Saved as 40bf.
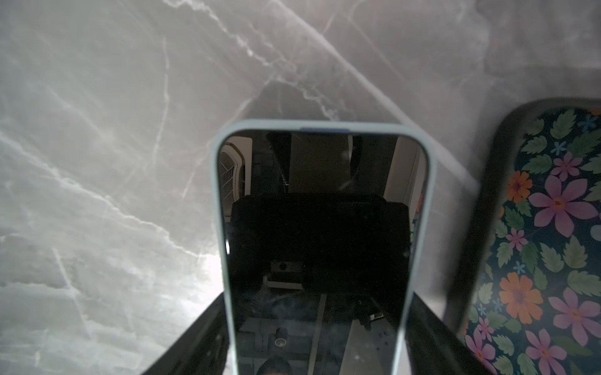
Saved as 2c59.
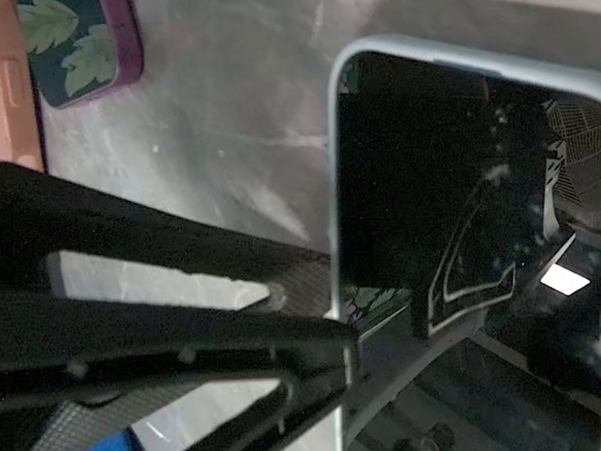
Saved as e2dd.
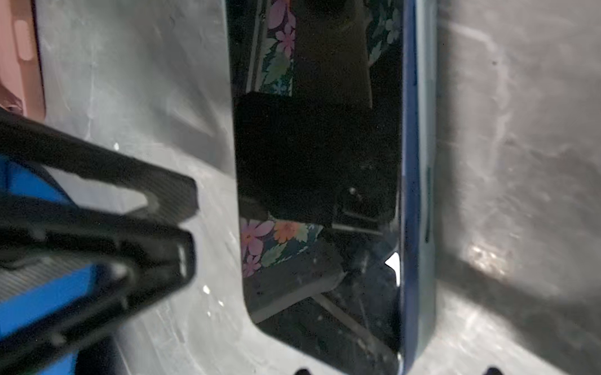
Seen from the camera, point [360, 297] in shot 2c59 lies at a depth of 14.0 centimeters.
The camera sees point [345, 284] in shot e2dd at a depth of 11.1 centimeters.
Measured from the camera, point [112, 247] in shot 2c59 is 14.8 centimeters away.
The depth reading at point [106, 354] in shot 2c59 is 10.4 centimeters.
